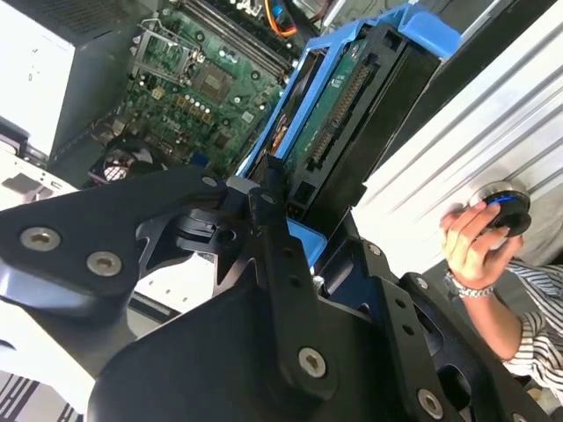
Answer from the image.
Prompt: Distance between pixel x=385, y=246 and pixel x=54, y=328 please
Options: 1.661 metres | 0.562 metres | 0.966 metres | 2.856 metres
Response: 0.562 metres

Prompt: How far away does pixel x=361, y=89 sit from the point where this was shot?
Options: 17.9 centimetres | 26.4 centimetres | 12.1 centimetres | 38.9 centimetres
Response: 12.1 centimetres

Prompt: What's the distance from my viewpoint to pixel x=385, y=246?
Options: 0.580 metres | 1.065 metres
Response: 0.580 metres

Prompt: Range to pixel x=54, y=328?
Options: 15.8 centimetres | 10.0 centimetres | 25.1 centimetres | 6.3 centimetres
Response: 6.3 centimetres

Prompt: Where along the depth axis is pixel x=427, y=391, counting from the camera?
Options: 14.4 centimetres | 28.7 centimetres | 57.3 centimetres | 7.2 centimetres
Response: 7.2 centimetres

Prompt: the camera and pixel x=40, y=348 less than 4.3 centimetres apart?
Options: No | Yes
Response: No

